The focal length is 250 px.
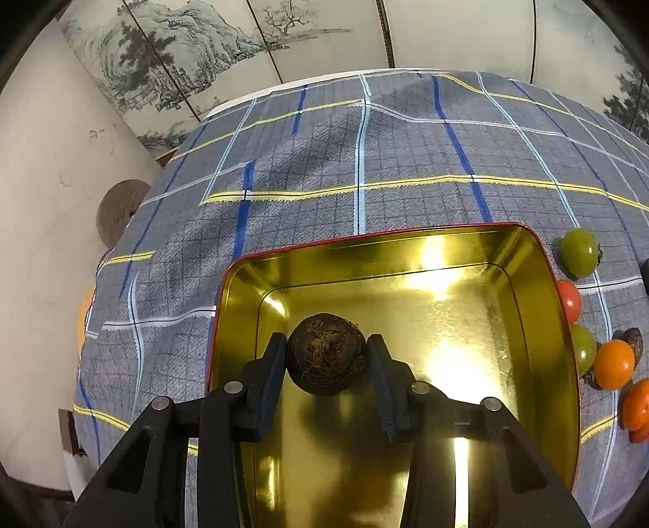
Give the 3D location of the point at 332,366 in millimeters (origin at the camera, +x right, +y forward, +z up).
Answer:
(3, 102, -39)

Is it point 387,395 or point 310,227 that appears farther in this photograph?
point 310,227

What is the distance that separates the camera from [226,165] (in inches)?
11.04

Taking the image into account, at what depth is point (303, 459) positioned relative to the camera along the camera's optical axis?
0.391ft

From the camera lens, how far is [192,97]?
845 mm

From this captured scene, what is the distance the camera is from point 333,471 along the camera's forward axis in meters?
0.11

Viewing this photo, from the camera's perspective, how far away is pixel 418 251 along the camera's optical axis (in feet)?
0.43

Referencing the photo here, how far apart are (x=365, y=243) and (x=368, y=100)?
19.4cm

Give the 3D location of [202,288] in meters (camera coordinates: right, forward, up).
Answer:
(-0.102, 0.190, -0.011)

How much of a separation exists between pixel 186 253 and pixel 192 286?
0.095ft

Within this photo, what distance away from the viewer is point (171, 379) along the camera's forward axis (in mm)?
148

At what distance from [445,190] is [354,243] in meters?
0.12

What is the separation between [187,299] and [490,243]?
22.8cm

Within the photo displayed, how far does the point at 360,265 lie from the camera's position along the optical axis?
0.471 feet

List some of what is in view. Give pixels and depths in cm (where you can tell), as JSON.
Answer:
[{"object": "green tomato", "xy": [579, 253]}, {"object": "grey checked cloth", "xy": [308, 163], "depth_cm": 20.9}, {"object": "red tomato", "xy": [570, 301]}, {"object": "gold tin", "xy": [446, 317], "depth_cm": 13.8}, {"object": "orange fruit", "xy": [613, 364]}]

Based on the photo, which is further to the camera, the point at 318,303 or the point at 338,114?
the point at 338,114

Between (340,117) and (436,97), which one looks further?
(436,97)

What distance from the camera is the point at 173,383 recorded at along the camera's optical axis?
0.483 feet
